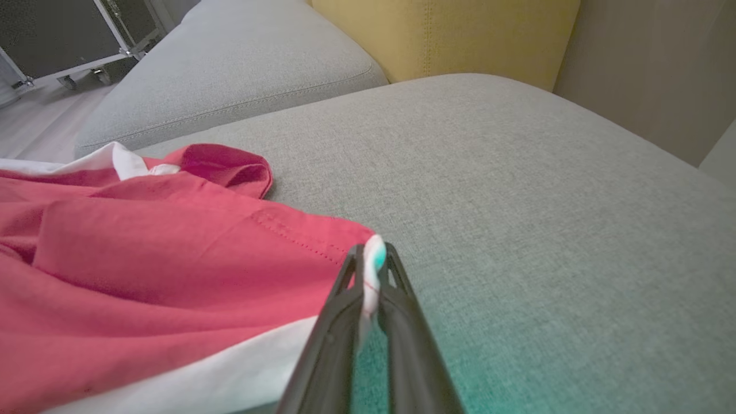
**Question:** At what distance from the camera does the surface at (x=140, y=313) appear? Write numbers in words.
**Answer:** Eleven centimetres.

**Question:** How far from the camera would you say the surface at (x=145, y=140) is? Write numbers in words.
**Answer:** Forty-three centimetres.

**Question:** Please tell me the depth of the surface at (x=538, y=211) as seen from the camera. Write numbers in words.
**Answer:** Sixteen centimetres.

**Question:** closer to camera: the surface at (x=247, y=153) or the surface at (x=517, y=140)?
**Answer:** The surface at (x=247, y=153).

**Question:** How far from the camera would you say the surface at (x=139, y=26) is? Write numbers in words.
**Answer:** Two hundred four centimetres.

**Question:** Tell me how far into the scene the surface at (x=240, y=23) sits, measured from the camera. Write numbers in words.
**Answer:** Seventy-six centimetres.

**Question:** Roughly how far is the surface at (x=145, y=140) from the surface at (x=247, y=153) in the actual scene? Write numbers in words.
**Answer:** Thirty-seven centimetres.

